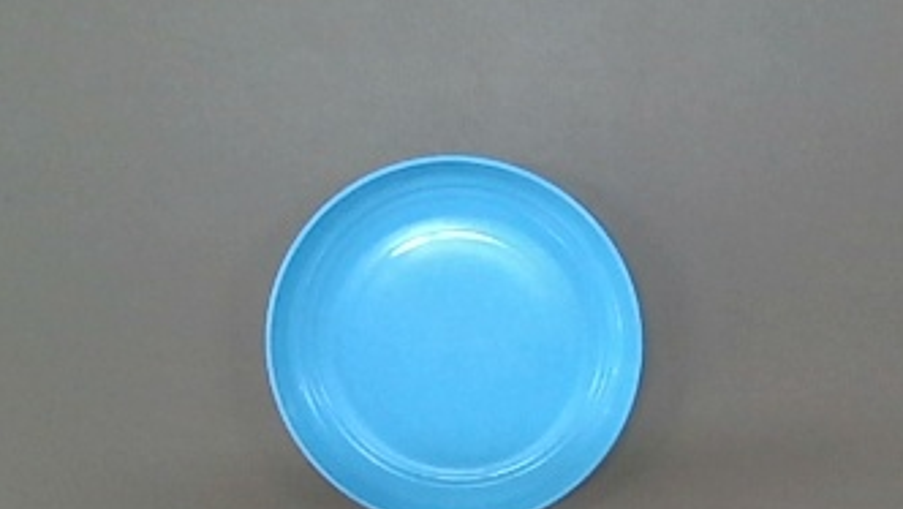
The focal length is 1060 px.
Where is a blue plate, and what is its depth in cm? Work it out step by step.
Pixel: (455, 344)
Edges: (265, 342), (643, 342)
Apparent size = 643 - 265 = 378 px
Physical size ≈ 19.8 cm
Distance from the camera = focal length · physical size / apparent size = 1060 · 19.8 / 378 = 55.5 cm
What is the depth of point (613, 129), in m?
0.560
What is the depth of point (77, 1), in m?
0.547
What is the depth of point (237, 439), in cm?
58.4
